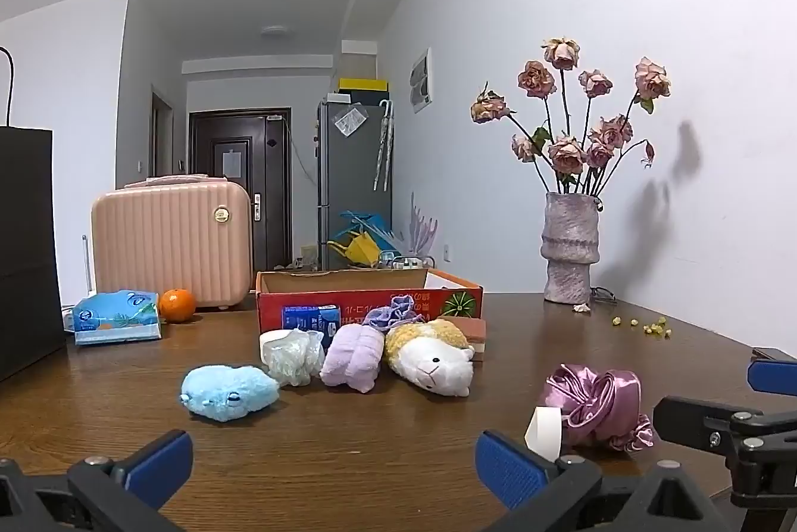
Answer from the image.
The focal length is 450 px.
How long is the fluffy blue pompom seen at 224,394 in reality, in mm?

89 millimeters

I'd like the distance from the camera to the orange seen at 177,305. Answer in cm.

71.7 centimeters

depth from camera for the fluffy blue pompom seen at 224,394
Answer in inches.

14.5 inches

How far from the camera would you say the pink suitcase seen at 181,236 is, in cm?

76.2 centimeters

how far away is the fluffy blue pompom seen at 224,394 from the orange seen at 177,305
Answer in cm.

39.8 centimeters

